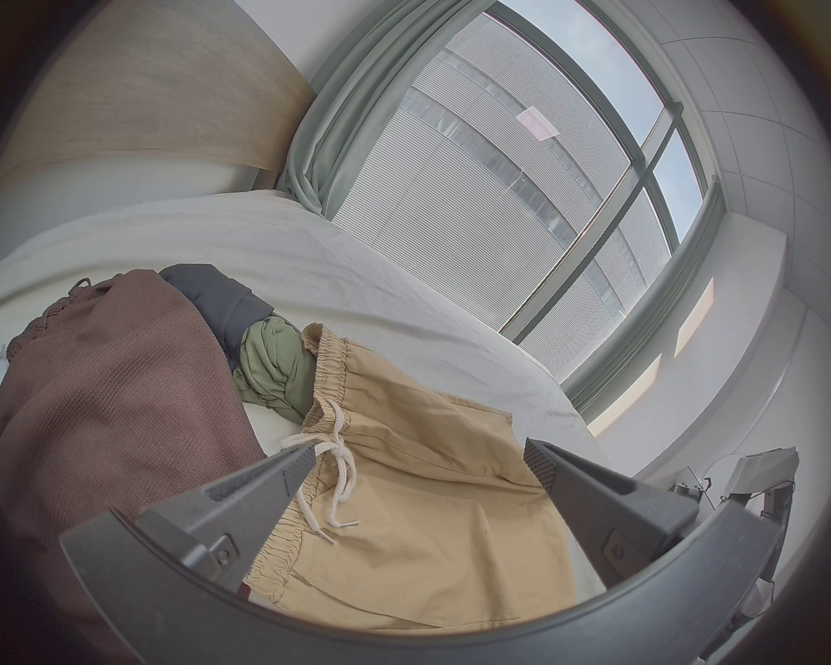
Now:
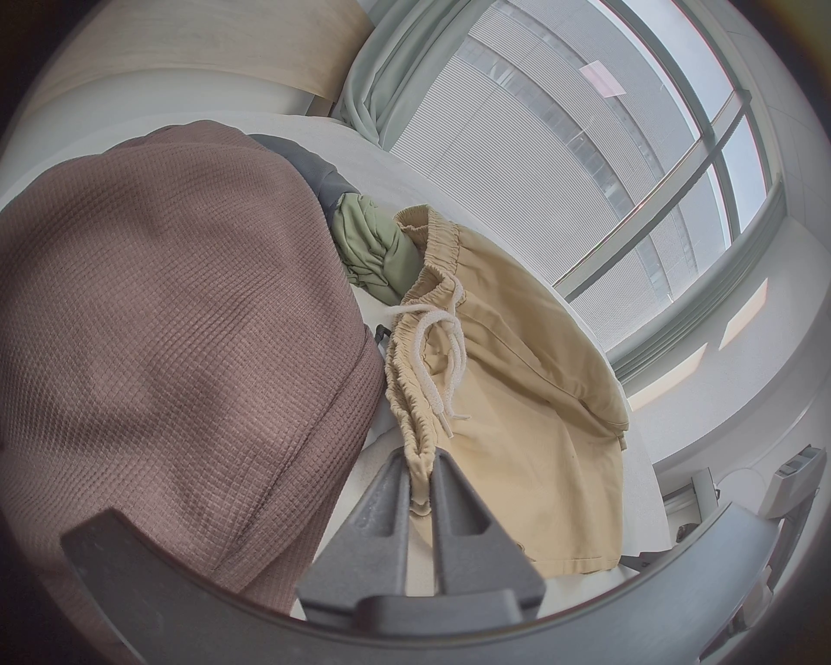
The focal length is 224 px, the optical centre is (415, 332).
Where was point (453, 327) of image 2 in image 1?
[338, 452]
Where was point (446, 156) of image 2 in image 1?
[386, 220]
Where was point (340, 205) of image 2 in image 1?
[245, 341]
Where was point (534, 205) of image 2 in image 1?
[473, 258]
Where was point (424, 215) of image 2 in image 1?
[321, 335]
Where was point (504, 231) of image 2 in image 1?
[447, 286]
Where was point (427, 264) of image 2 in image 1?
[316, 395]
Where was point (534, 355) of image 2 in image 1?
[432, 452]
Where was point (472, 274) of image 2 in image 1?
[362, 394]
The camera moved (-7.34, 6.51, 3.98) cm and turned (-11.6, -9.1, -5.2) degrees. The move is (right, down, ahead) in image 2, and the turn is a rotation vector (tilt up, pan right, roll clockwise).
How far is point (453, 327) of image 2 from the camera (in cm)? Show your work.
Same point in image 1: (338, 452)
Lens distortion: too large to triangulate
Estimated depth ≈ 16.2 cm
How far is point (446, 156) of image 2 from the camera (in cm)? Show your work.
Same point in image 1: (386, 220)
Lens distortion: too large to triangulate
Estimated depth ≈ 91.6 cm
